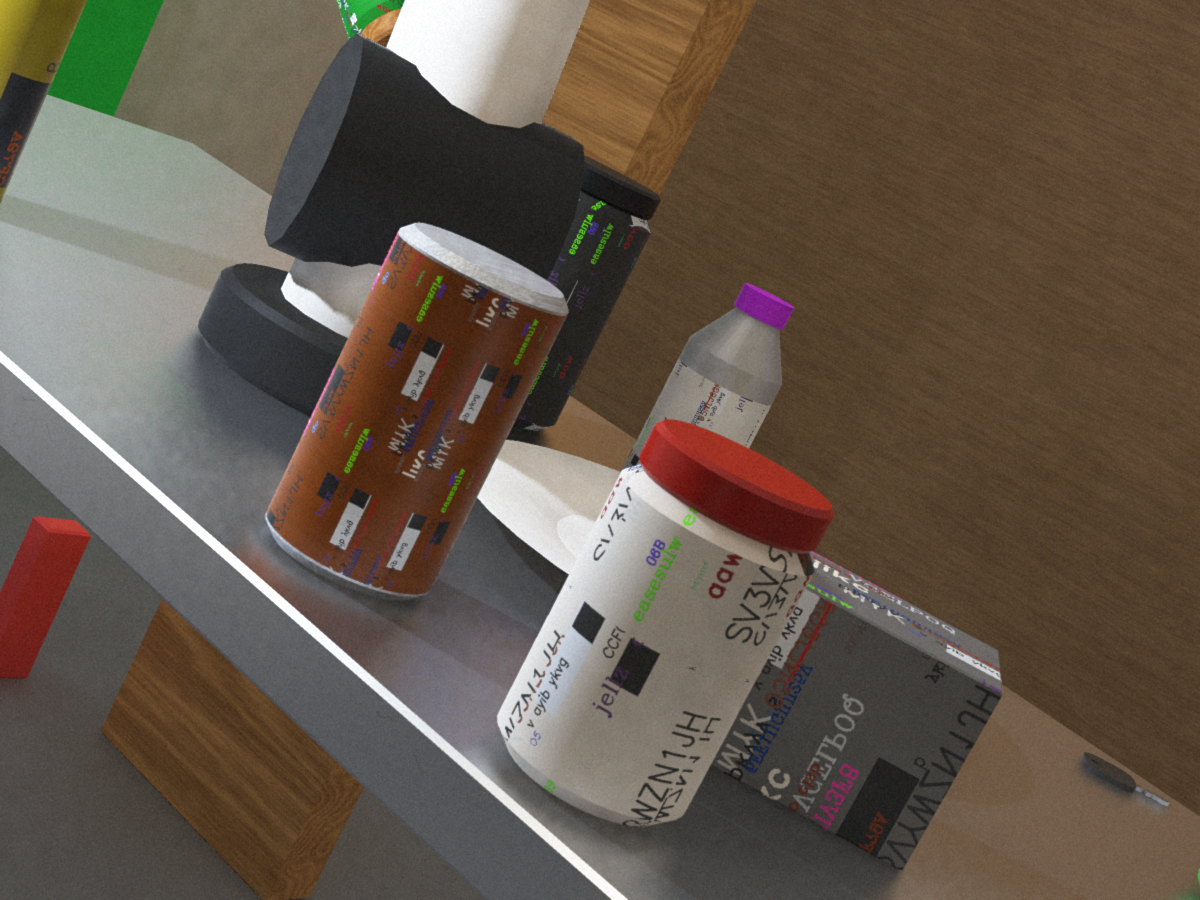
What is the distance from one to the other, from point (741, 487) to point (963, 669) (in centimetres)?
14.4

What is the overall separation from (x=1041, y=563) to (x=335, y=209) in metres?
3.377

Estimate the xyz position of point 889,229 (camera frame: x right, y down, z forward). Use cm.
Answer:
(66.5, -50.6, 423.1)

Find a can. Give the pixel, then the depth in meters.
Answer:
(414, 413), 0.627 meters

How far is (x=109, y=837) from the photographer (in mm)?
2313

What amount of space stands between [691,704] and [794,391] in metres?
3.806

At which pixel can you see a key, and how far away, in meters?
(1117, 776), 0.912 meters

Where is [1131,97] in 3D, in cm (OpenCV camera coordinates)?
(114.6, -76.0, 397.4)

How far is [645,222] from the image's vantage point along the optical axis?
40.16 inches

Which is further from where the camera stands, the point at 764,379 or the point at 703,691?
the point at 764,379

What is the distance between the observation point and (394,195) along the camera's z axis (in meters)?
0.826

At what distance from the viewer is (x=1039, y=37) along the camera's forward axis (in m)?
4.084

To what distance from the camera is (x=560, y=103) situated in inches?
87.15

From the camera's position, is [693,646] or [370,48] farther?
[370,48]

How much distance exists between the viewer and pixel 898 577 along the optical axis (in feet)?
13.668

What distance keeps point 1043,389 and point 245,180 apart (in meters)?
2.914

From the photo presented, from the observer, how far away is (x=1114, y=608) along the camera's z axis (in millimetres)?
3922

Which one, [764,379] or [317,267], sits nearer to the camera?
[317,267]

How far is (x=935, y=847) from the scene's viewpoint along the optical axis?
684 mm
